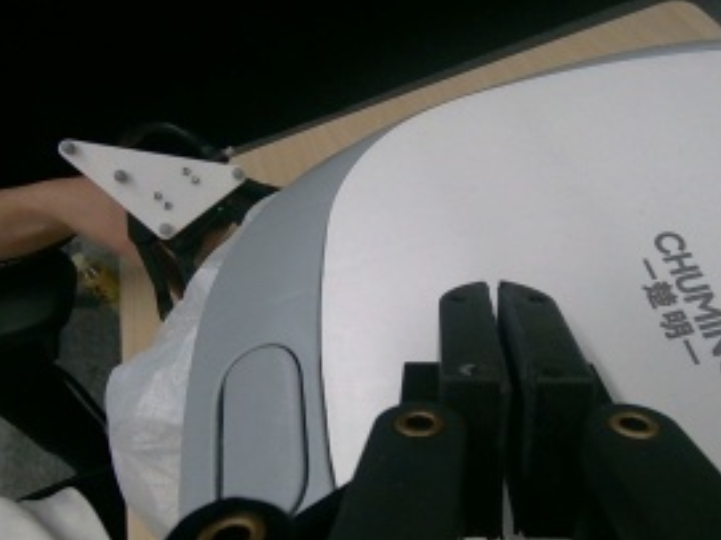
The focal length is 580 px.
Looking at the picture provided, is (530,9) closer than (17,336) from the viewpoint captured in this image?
No

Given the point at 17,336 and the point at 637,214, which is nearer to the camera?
the point at 637,214

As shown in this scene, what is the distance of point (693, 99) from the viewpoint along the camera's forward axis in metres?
0.140

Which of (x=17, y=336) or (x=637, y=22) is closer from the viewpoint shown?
(x=17, y=336)

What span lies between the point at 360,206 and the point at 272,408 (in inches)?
2.19

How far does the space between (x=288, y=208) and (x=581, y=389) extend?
111 mm

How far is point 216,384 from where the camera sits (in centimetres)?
13.9

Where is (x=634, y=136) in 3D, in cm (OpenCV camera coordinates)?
(6.9, -3.4, 13.9)

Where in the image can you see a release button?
(262, 413)

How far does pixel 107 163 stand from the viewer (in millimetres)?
342

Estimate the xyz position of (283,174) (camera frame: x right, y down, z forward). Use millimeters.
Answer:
(-70, -90, 563)

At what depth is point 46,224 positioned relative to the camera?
0.453 m

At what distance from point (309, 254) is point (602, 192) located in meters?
0.073

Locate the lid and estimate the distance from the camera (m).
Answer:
(693, 195), 0.124 m

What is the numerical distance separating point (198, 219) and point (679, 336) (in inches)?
12.75

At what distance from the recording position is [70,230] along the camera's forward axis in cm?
45.4

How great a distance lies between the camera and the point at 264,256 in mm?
156

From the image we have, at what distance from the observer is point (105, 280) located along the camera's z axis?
1.324m

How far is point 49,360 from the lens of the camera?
592 mm
